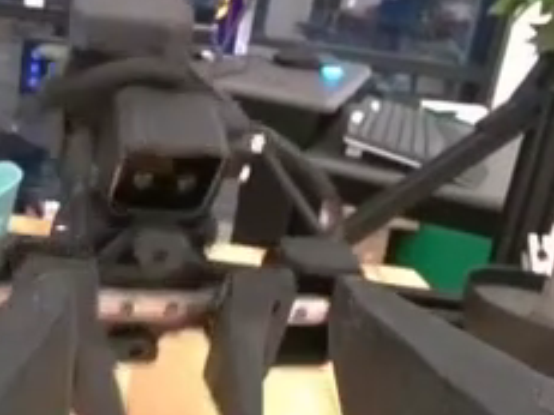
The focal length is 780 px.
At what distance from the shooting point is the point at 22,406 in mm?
74

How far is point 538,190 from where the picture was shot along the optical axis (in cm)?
72.0

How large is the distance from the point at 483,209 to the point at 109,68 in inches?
29.99

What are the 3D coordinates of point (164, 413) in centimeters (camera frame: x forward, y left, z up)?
(52.5, 7.8, -13.9)

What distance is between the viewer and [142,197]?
0.343 m

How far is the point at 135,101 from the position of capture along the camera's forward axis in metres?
0.342

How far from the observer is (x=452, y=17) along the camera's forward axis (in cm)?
360.0

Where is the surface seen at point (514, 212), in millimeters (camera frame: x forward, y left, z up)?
(731, -203, -3)

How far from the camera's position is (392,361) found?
89 millimetres

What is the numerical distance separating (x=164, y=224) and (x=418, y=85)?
3.413 metres

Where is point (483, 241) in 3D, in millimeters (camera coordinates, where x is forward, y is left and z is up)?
(1082, -261, -42)

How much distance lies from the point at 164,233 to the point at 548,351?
0.325m

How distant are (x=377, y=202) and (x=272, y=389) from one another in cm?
20.3

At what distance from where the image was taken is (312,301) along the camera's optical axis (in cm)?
38.5

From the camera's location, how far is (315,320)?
38.4 cm

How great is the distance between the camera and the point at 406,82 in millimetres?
3640
